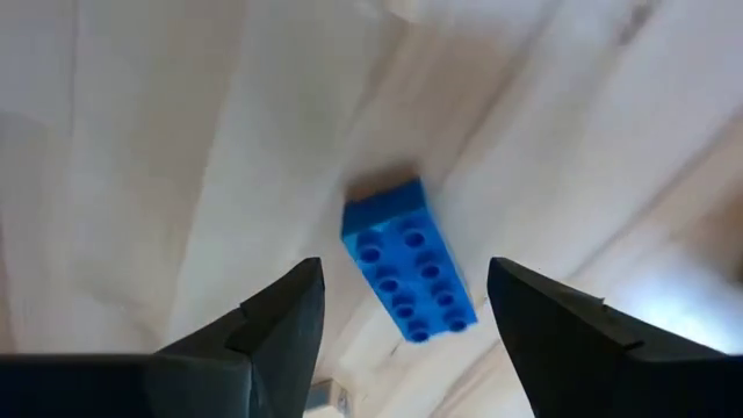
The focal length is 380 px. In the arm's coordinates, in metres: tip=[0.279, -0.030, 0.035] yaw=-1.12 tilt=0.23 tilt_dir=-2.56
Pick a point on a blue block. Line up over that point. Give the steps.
Blue block: pixel (408, 275)
Spot straight below the gripper: (405, 230)
Error right in the picture ≈ 0.001 m
Error up in the picture ≈ -0.021 m
Picture right, in the arm's axes = (cos(yaw), sin(yaw)) = (cos(-1.12), sin(-1.12)) = (0.436, -0.900)
Picture up, in the arm's axes = (-sin(yaw), cos(yaw)) = (0.900, 0.436)
Move = error right × picture right + error up × picture up = 0.001 × (0.436, -0.900) + (-0.021) × (0.900, 0.436) = (-0.018, -0.010) m
New position = tip + move = (0.279, -0.030) + (-0.018, -0.010) = (0.261, -0.040) m
Length of the move = √((-0.018)² + (-0.010)²) = 0.021 m
Lined up before the move (within 0.02 m)? 0.021 ≥ 0.02, so no
